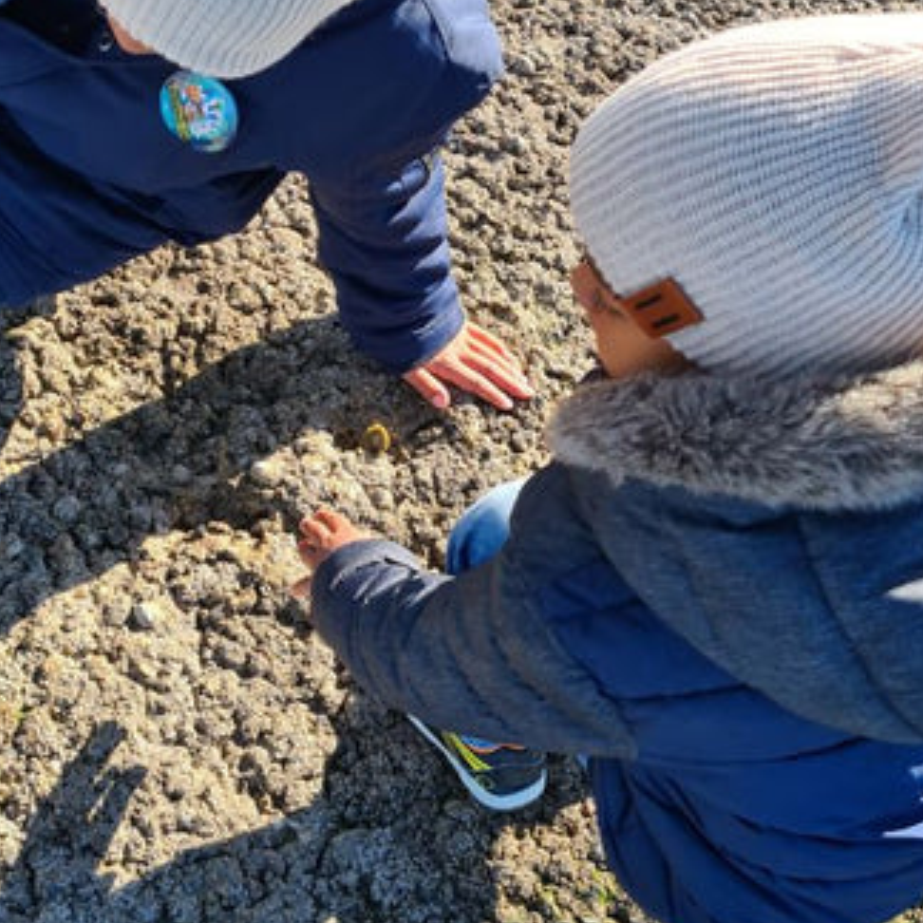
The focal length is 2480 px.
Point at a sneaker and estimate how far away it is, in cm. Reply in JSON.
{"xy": [491, 767], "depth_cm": 173.6}
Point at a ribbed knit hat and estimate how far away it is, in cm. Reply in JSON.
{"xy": [827, 183], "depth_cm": 133.9}
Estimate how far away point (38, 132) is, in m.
1.697
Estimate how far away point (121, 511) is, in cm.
184.5
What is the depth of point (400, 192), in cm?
168.3
